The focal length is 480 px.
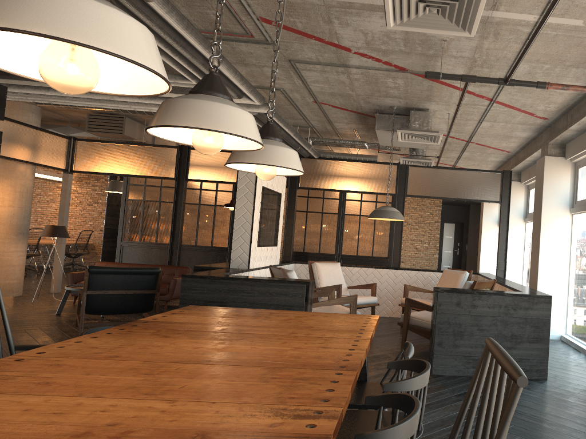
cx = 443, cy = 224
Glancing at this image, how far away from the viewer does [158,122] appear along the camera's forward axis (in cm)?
146

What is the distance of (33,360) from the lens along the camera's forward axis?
1.55m

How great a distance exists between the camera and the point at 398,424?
1385 mm

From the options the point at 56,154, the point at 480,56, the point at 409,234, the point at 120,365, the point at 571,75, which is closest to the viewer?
the point at 120,365

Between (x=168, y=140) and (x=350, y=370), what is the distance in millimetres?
1036

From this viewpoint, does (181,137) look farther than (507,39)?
No

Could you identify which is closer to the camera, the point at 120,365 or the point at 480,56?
the point at 120,365

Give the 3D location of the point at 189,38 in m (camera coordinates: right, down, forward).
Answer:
(-1.95, -1.42, 3.63)

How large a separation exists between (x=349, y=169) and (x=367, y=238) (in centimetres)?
167

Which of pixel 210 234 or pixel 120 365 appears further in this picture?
pixel 210 234

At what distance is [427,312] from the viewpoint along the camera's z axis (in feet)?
18.6

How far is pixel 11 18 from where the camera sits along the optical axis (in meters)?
0.79

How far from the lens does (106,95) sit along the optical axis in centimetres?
550

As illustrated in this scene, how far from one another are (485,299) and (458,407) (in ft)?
3.99

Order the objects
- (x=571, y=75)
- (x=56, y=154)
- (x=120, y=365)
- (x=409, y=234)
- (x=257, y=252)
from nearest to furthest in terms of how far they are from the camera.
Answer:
(x=120, y=365) → (x=571, y=75) → (x=257, y=252) → (x=56, y=154) → (x=409, y=234)

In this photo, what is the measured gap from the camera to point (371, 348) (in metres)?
5.56

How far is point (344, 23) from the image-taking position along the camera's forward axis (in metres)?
4.09

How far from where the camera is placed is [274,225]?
21.6 feet

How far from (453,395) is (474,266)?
1133cm

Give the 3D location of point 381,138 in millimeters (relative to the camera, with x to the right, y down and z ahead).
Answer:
(-966, -1339, 7384)

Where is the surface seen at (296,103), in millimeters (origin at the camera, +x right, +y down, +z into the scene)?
(-2056, -1688, 6627)

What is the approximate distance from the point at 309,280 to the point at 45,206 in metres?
12.6

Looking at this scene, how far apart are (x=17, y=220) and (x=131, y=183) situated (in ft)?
6.97
